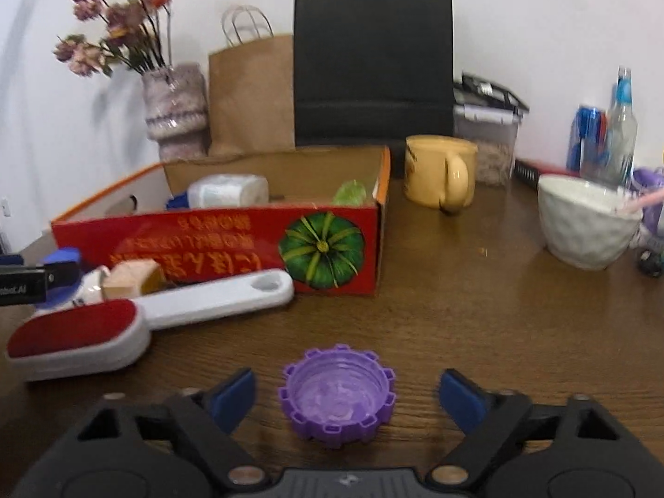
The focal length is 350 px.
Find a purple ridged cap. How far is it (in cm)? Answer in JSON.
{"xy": [337, 396], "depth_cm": 13.3}
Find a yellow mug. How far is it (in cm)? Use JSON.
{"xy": [441, 165], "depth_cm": 38.1}
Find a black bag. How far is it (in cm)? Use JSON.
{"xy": [373, 55], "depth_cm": 43.3}
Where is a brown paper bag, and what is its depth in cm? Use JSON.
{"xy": [251, 104], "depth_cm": 54.5}
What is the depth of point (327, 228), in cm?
22.1
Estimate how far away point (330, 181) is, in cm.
42.5
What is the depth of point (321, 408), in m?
0.130
